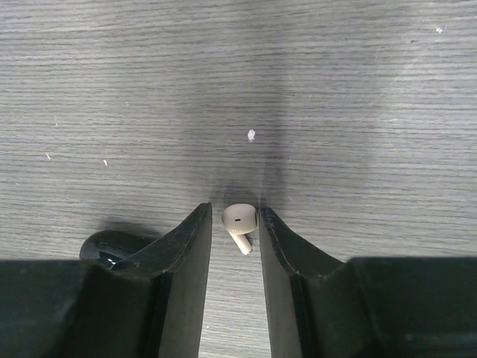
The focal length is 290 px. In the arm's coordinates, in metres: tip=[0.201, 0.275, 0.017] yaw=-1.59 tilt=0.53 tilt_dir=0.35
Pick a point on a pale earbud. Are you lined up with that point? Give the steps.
Pale earbud: at (239, 216)
Where the gripper would land: (234, 213)
Error right in the picture ~ 0.003 m
Error up in the picture ~ 0.000 m
Picture right, in the arm's axes = (cos(yaw), sin(yaw)) = (cos(-1.59), sin(-1.59)) = (-0.019, -1.000)
Picture up, in the arm's axes = (-sin(yaw), cos(yaw)) = (1.000, -0.019)
Move = error right * picture right + error up * picture up = 0.003 * (-0.019, -1.000) + 0.000 * (1.000, -0.019) = (0.000, -0.003) m
Target = tip + move = (0.201, 0.275) + (0.000, -0.003) = (0.201, 0.272) m
Length of the move = sqrt(0.000**2 + (-0.003)**2) = 0.003 m
Lined up (within 0.02 m)? 0.003 < 0.02, so yes
